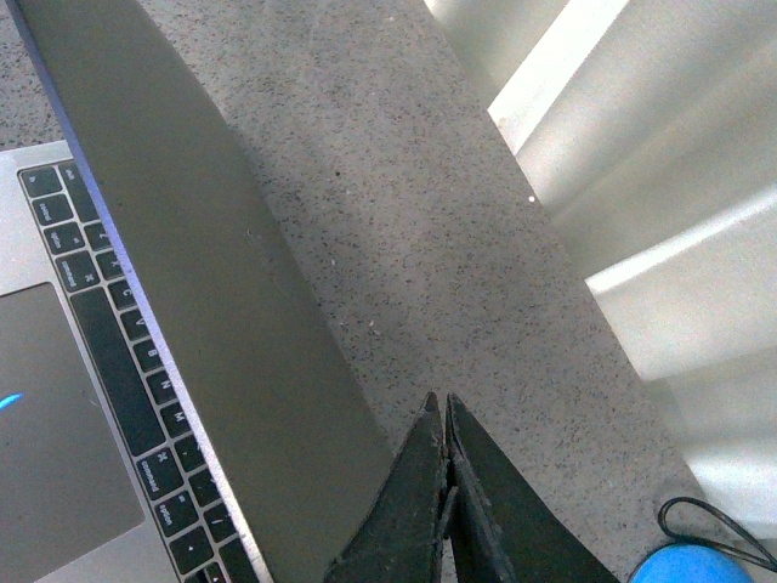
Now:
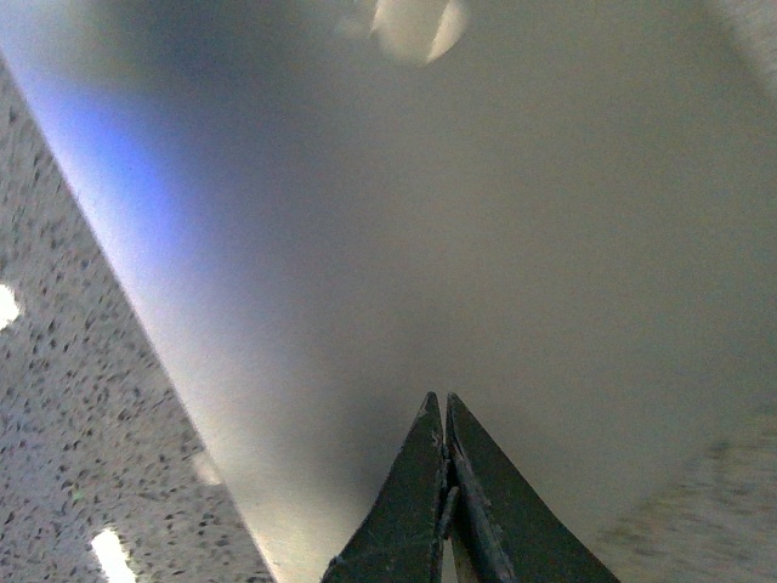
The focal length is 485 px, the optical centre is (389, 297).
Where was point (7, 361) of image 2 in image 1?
out of view
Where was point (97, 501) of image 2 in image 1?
out of view
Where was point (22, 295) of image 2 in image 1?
out of view
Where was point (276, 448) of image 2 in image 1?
out of view
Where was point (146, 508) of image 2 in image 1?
out of view
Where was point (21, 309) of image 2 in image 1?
out of view
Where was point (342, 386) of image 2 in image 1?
out of view
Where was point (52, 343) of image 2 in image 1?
out of view
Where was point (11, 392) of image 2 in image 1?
out of view
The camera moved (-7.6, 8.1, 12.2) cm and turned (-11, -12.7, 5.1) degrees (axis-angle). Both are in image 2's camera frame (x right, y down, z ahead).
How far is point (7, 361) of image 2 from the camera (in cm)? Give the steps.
In image 1: out of view, so can't triangulate
Depth ≈ 13.4 cm
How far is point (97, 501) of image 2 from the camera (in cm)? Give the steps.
In image 1: out of view, so can't triangulate
Depth ≈ 13.0 cm
